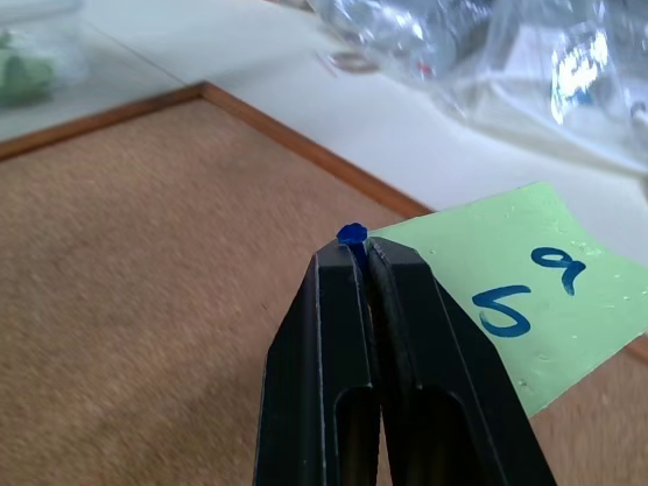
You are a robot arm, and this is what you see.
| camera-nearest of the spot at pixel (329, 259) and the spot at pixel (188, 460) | the spot at pixel (329, 259) |
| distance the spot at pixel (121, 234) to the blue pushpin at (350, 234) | 0.18 m |
